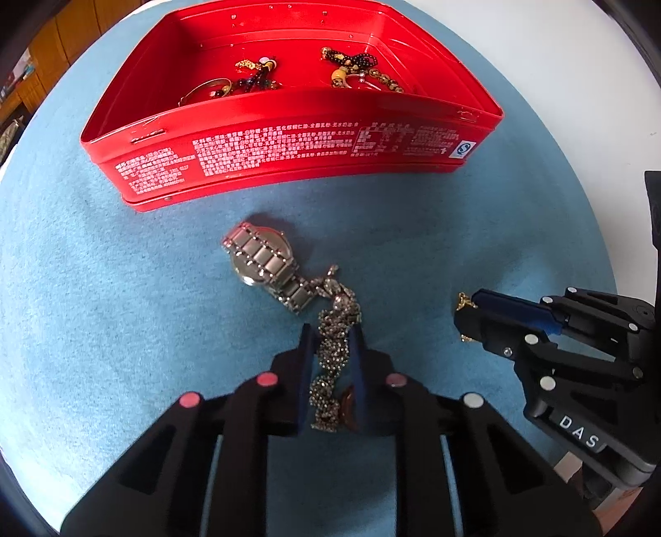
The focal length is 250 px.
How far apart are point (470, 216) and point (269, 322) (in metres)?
0.153

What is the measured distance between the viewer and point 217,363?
108 millimetres

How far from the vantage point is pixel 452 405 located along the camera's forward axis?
67 millimetres

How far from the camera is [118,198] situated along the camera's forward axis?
119 mm

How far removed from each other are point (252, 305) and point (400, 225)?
9.6 centimetres

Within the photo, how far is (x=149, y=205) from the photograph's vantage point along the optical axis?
0.117m

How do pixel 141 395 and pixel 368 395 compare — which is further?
pixel 141 395

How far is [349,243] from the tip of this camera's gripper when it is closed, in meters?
0.052

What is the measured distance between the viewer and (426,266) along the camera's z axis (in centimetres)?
14.4

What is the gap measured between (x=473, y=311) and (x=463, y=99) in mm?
162

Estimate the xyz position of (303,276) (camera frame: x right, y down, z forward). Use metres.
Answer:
(-0.014, 0.002, 0.129)

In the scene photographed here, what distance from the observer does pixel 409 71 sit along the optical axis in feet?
0.626

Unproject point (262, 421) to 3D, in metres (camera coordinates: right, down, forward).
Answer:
(-0.019, 0.042, 0.061)

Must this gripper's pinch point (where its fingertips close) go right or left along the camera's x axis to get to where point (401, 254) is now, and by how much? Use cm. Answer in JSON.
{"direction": "right", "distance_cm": 4.0}

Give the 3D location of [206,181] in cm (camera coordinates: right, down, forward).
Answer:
(-6.7, -4.9, 11.9)

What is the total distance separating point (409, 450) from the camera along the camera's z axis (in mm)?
48

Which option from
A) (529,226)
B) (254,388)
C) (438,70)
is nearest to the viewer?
(254,388)

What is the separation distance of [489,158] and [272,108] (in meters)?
0.211

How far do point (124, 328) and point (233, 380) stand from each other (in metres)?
0.069

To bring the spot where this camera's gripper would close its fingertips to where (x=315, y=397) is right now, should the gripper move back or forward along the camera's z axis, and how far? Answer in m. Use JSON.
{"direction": "back", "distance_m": 0.019}

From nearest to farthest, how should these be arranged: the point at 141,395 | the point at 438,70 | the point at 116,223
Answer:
the point at 141,395 → the point at 116,223 → the point at 438,70

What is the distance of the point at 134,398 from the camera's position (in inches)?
3.60

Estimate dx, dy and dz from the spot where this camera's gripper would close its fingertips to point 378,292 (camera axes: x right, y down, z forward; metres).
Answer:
(0.025, -0.024, 0.003)

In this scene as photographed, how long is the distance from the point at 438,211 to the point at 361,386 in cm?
12.8

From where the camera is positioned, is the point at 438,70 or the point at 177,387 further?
the point at 438,70

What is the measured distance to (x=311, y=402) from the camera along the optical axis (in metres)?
0.110

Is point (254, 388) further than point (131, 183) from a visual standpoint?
No
